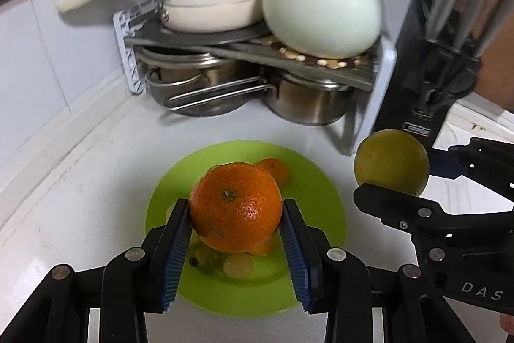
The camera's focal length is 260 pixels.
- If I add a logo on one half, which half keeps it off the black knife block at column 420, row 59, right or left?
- left
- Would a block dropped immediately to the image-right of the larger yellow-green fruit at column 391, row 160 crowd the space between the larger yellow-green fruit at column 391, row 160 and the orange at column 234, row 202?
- no
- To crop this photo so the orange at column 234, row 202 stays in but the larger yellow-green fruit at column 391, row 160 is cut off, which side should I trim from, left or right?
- right
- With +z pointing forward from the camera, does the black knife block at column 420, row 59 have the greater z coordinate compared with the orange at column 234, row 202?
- yes
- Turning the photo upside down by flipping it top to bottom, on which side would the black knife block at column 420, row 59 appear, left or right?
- right
